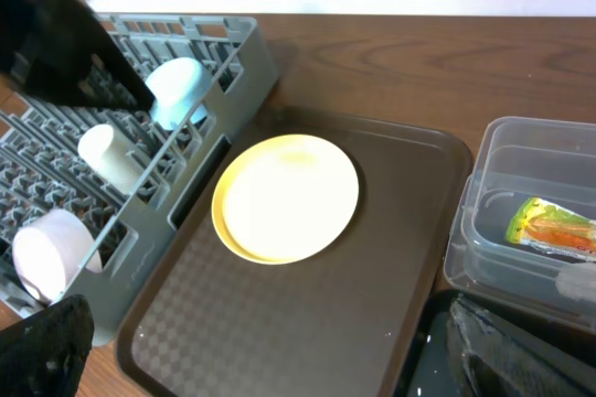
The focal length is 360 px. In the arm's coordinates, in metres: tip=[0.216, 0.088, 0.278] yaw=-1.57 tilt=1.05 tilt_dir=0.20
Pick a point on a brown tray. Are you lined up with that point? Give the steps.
Brown tray: at (241, 329)
Going straight down, the gripper lands: below the picture
Error right in the picture ≈ -0.123 m
Error up in the picture ≈ 0.072 m
Picture right, in the arm's axes = (cos(yaw), sin(yaw)) = (cos(-1.57), sin(-1.57)) = (0.001, -1.000)
Picture up, in the arm's axes = (-sin(yaw), cos(yaw)) = (1.000, 0.001)
Move = error right × picture right + error up × picture up = -0.123 × (0.001, -1.000) + 0.072 × (1.000, 0.001) = (0.072, 0.123) m
Goal = tip + move = (0.216, 0.088) + (0.072, 0.123) = (0.288, 0.211) m
Length of the move = √(0.072² + 0.123²) = 0.143 m
Lined up (within 0.02 m)? 0.143 ≥ 0.02, so no
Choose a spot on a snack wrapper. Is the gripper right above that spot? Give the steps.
Snack wrapper: at (547, 227)
Going straight down, the gripper lands: below the picture
Error right in the picture ≈ 0.184 m
Error up in the picture ≈ 0.136 m
Picture right, in the arm's axes = (cos(yaw), sin(yaw)) = (cos(-1.57), sin(-1.57)) = (0.001, -1.000)
Picture up, in the arm's axes = (-sin(yaw), cos(yaw)) = (1.000, 0.001)
Move = error right × picture right + error up × picture up = 0.184 × (0.001, -1.000) + 0.136 × (1.000, 0.001) = (0.136, -0.184) m
Goal = tip + move = (0.216, 0.088) + (0.136, -0.184) = (0.352, -0.096) m
Length of the move = √(0.136² + (-0.184)²) = 0.229 m
Lined up (within 0.02 m)? 0.229 ≥ 0.02, so no
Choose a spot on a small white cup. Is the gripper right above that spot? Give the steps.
Small white cup: at (52, 244)
Going straight down, the gripper lands: below the picture
Error right in the picture ≈ -0.308 m
Error up in the picture ≈ 0.149 m
Picture right, in the arm's axes = (cos(yaw), sin(yaw)) = (cos(-1.57), sin(-1.57)) = (0.001, -1.000)
Picture up, in the arm's axes = (-sin(yaw), cos(yaw)) = (1.000, 0.001)
Move = error right × picture right + error up × picture up = -0.308 × (0.001, -1.000) + 0.149 × (1.000, 0.001) = (0.149, 0.308) m
Goal = tip + move = (0.216, 0.088) + (0.149, 0.308) = (0.365, 0.396) m
Length of the move = √(0.149² + 0.308²) = 0.342 m
Lined up (within 0.02 m)? 0.342 ≥ 0.02, so no
